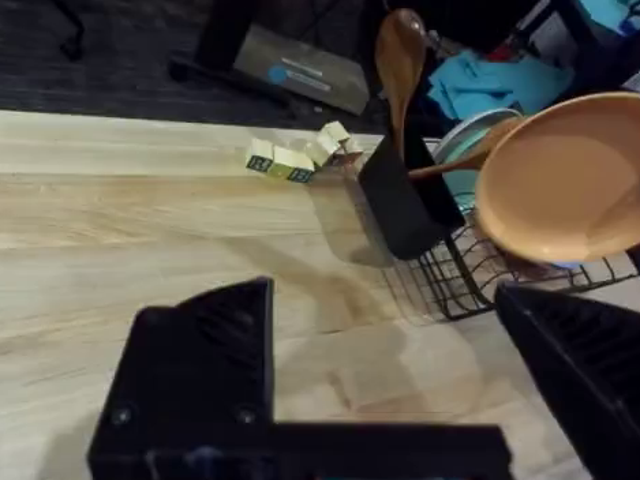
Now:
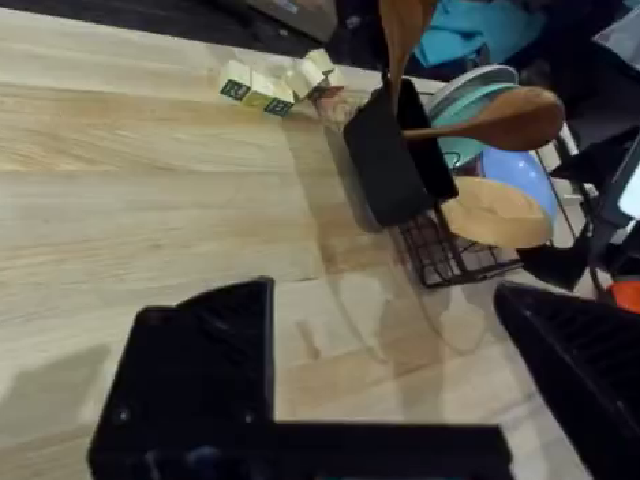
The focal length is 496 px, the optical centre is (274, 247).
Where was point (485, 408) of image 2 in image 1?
[534, 459]
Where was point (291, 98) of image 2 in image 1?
[311, 167]
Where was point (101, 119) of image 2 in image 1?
[142, 197]
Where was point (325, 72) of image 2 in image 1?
[341, 141]
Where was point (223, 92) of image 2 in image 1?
[249, 166]
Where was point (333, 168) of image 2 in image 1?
[358, 226]
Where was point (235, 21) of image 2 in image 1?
[272, 103]
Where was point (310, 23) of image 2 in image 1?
[342, 99]
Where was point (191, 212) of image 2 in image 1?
[222, 273]
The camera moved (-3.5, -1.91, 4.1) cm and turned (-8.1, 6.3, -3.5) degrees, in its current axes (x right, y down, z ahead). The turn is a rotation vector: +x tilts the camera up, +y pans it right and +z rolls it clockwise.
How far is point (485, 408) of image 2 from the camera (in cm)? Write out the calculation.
In image 1: (534, 459)
Lens distortion: small
Corrected for the turn = (534, 459) rotated by (8.1, -6.3, 3.5) degrees = (448, 385)
Shift in x = 448 - 485 = -37 px
Pixels from centre = 448 - 274 = 174 px
Depth = (focal length · move right - pixels from centre · move ahead) / shift = (496 · (-3.5) - 174 · 4.1) / (-37) = (-1736 - 713.4) / (-37) = -2449.4 / (-37) = 66.2 cm
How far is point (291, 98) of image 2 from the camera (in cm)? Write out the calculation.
In image 1: (311, 167)
Lens distortion: small
Corrected for the turn = (311, 167) rotated by (8.1, -6.3, 3.5) degrees = (264, 94)
Shift in x = 264 - 291 = -27 px
Pixels from centre = 264 - 274 = -10 px
Depth = (focal length · move right - pixels from centre · move ahead) / shift = (496 · (-3.5) - (-10) · 4.1) / (-27) = (-1736 - (-41)) / (-27) = -1695 / (-27) = 62.8 cm
